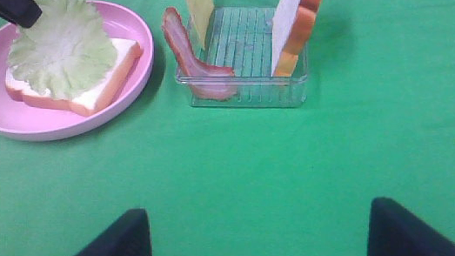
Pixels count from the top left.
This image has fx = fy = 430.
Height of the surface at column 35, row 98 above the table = 19 millimetres
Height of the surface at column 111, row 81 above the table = 21 millimetres
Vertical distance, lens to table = 348 millimetres
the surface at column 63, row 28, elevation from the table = 66 millimetres
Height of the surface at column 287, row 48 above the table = 49 millimetres
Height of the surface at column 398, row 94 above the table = 0 millimetres
